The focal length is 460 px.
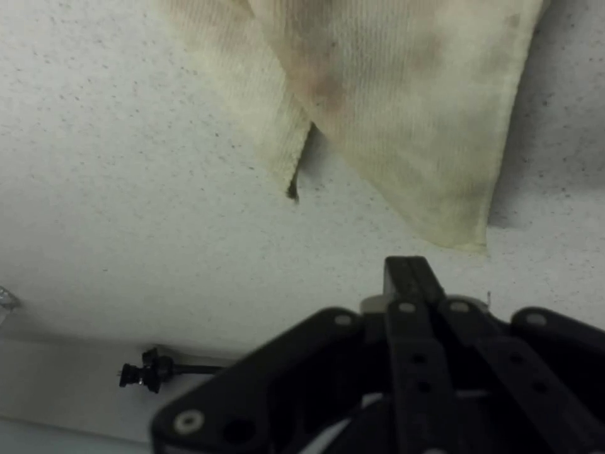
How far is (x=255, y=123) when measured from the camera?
0.224m

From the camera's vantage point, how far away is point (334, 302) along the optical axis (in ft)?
1.264

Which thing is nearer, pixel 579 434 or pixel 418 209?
pixel 579 434

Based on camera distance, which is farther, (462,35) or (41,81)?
(41,81)

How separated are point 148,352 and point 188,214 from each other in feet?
1.003

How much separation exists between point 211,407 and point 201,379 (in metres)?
0.509

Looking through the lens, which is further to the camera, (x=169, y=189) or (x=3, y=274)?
(x=3, y=274)

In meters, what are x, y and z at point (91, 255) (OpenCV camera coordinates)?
(-0.192, 0.026, 0.426)

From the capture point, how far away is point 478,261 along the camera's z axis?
29.0cm

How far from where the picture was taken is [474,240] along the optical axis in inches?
9.35

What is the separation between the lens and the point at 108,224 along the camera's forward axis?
375 mm

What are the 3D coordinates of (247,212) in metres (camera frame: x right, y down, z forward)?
(-0.037, -0.010, 0.315)

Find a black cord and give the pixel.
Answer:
(198,369)

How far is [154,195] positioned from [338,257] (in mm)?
136

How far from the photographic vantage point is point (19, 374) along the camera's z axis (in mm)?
669

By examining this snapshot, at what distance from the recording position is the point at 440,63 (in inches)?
7.20

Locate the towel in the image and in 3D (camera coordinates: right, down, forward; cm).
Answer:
[411,94], at (4.6, -5.6, 19.6)

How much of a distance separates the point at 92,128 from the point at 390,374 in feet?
0.841

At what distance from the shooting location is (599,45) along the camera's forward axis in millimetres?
171
